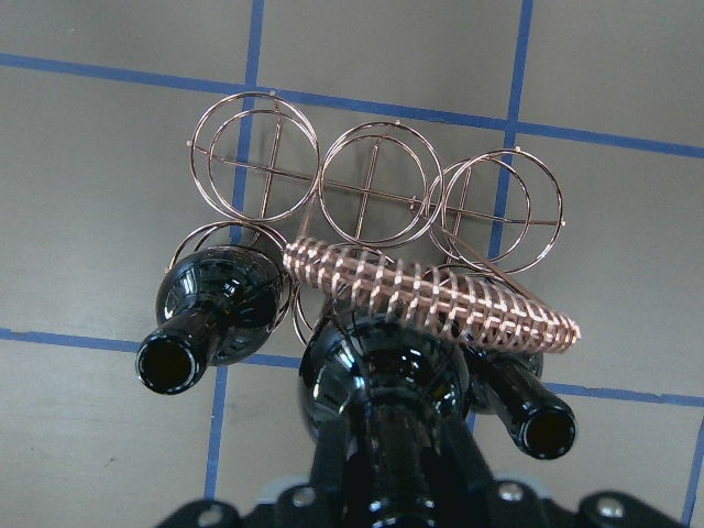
the point at 17,146 z distance from camera = 43.9 cm
depth reading for the held bottle seen at 385,375 = 18.1 cm
true distance the held bottle seen at 385,375 to the point at 10,155 = 42.6 cm
sensor-to-point at 521,388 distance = 24.8 cm
farther from lens, the coiled handle seen at 429,293 or the point at 583,380 = The point at 583,380
sensor-to-point at 10,155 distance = 43.9 cm
